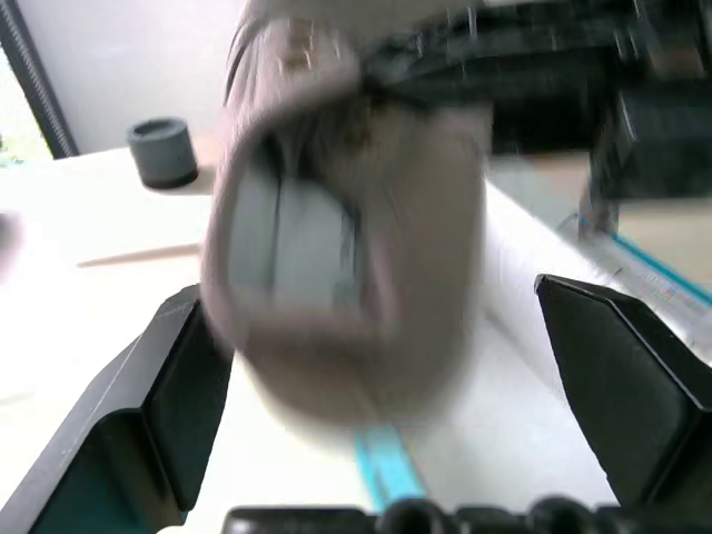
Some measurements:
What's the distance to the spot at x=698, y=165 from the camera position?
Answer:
Looks like 9.6 cm.
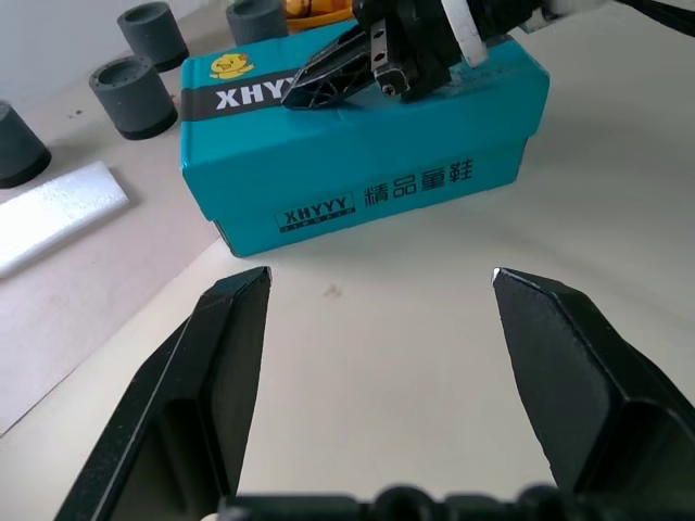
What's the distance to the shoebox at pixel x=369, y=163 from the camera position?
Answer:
Looks like 27.5 cm.
